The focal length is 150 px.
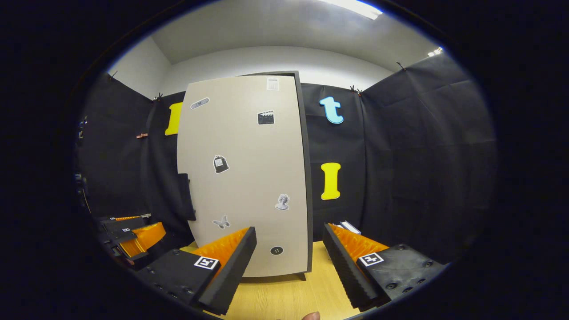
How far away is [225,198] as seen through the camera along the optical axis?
361mm

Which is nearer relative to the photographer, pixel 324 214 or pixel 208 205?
pixel 208 205

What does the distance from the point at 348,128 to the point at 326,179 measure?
49.8cm

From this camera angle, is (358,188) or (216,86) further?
(358,188)

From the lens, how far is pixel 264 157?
37.5cm

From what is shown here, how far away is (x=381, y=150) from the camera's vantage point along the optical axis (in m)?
0.899

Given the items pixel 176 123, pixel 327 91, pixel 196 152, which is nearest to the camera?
pixel 196 152

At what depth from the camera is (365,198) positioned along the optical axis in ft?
3.342

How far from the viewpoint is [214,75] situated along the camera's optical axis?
96.2 centimetres

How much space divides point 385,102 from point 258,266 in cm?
132.6

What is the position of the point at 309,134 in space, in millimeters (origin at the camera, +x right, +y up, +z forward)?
(176, 241, 1012)

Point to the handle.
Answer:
[186, 196]

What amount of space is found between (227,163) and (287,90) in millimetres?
299

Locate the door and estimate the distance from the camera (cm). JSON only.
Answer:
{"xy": [244, 178], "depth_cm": 36.8}

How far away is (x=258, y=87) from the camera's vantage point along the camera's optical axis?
0.378 metres

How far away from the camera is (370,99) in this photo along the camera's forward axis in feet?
3.090

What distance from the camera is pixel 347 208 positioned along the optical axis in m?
1.016

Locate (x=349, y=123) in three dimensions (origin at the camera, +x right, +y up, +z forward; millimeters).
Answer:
(521, 371, 1038)

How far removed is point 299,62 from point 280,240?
5.243 ft
